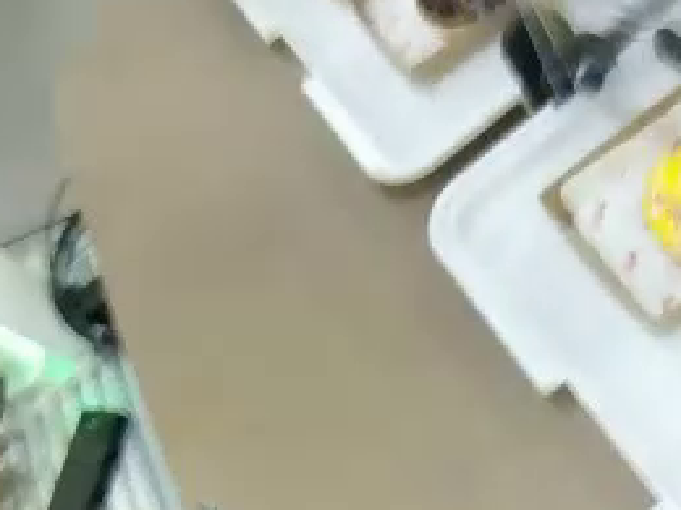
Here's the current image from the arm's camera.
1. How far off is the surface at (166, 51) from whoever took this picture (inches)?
I'd say 39.7 inches.
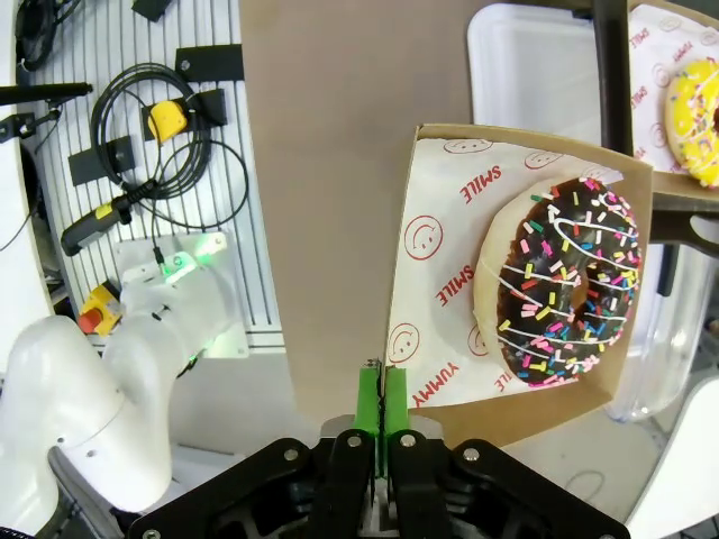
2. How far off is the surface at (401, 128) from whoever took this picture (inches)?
I'd say 17.3 inches.
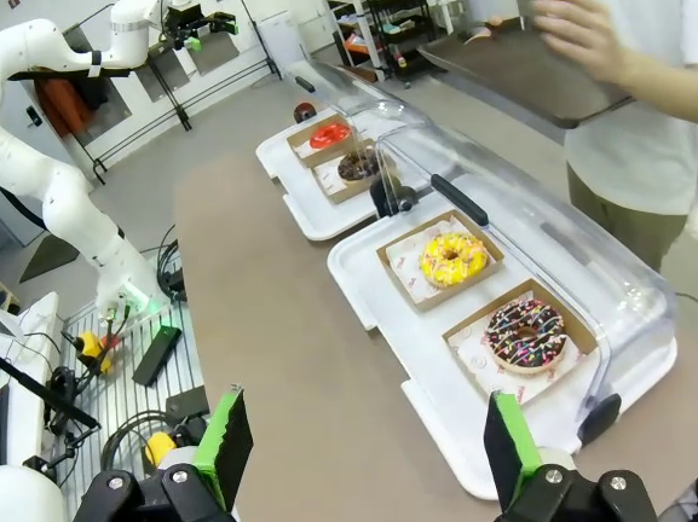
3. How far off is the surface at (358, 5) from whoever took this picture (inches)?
I'd say 111.7 inches.
